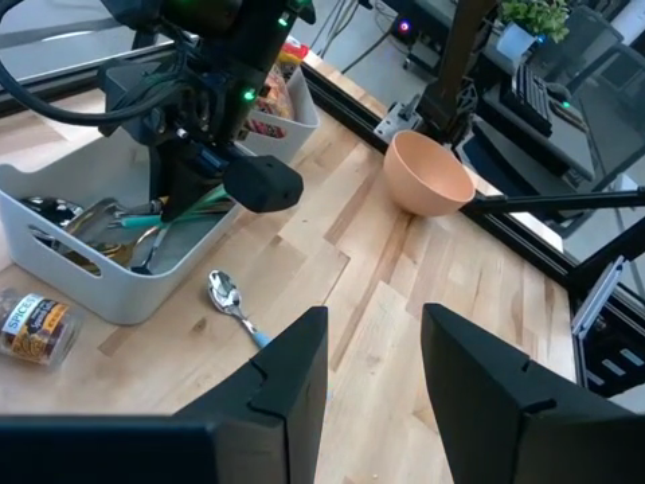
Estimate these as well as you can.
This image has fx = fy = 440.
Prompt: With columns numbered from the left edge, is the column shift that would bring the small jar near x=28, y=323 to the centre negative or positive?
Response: positive

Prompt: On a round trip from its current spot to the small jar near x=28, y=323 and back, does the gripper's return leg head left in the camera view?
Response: no

